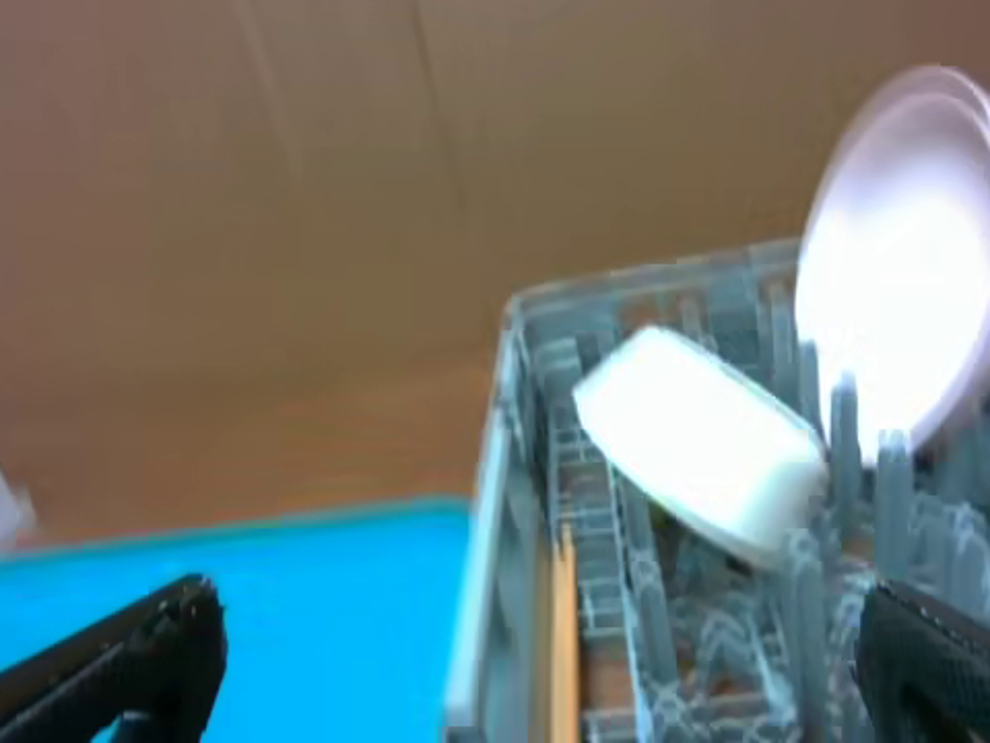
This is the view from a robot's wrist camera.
How distant is the white bowl near <912, 271> from the gripper fingertips? Measure in cm. Answer in JSON.

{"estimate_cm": 33.2}

